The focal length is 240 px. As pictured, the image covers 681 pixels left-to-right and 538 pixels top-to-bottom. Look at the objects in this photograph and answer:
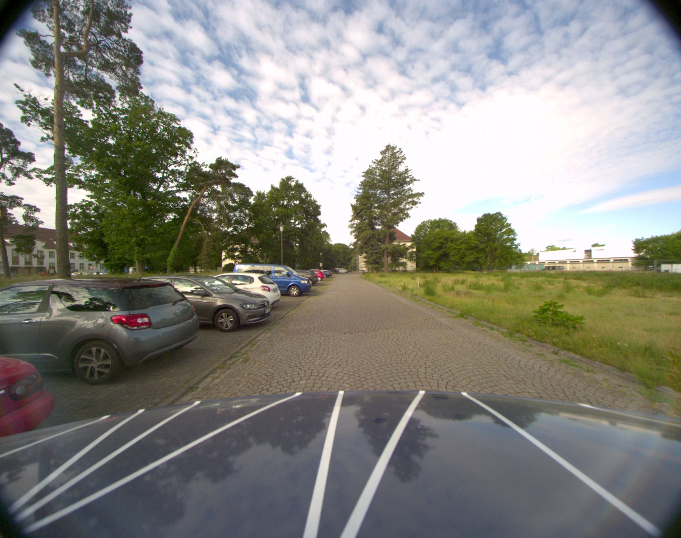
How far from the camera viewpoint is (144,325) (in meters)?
3.55

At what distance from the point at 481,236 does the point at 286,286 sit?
40160 mm

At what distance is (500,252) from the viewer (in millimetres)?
39648

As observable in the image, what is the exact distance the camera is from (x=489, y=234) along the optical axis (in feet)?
138

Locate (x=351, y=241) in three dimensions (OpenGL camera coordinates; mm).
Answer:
(2414, 7554, -60574)

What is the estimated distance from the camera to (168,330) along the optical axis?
12.8 feet

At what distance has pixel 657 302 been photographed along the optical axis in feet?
33.9

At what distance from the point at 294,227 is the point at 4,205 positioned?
44.5 meters

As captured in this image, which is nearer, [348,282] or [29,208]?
[348,282]

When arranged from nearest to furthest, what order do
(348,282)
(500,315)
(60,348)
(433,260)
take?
1. (60,348)
2. (500,315)
3. (348,282)
4. (433,260)

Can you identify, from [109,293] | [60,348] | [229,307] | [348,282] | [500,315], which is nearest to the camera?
[60,348]

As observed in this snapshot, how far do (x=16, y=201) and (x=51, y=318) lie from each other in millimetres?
51761

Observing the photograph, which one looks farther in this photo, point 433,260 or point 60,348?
point 433,260

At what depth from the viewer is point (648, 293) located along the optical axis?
1082 centimetres

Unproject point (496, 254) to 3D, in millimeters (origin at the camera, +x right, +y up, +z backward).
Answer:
(26149, 2837, -40450)

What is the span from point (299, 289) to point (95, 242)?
201ft

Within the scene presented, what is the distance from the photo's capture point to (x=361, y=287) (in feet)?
71.9

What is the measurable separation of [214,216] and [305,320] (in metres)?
38.3

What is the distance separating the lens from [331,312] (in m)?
9.30

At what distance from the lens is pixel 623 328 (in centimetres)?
635

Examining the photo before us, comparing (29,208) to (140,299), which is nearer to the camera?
(140,299)

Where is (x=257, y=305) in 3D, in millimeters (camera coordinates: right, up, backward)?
(-2373, -944, -6693)

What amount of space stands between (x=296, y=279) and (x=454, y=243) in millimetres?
49246
